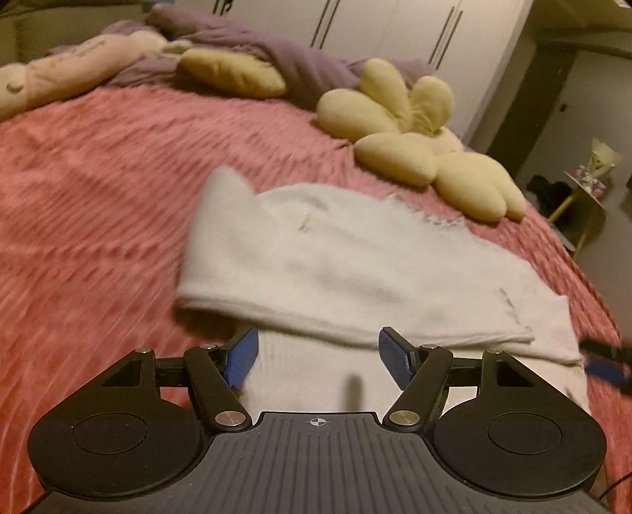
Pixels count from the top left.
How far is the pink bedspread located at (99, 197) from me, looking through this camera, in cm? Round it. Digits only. 24
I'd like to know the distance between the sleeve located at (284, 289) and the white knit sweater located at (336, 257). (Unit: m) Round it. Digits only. 0.07
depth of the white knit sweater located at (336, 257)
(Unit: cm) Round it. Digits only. 25
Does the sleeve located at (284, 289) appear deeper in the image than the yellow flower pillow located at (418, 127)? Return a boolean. false
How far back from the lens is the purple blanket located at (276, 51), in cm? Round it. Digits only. 64
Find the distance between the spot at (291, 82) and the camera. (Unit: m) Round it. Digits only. 0.66
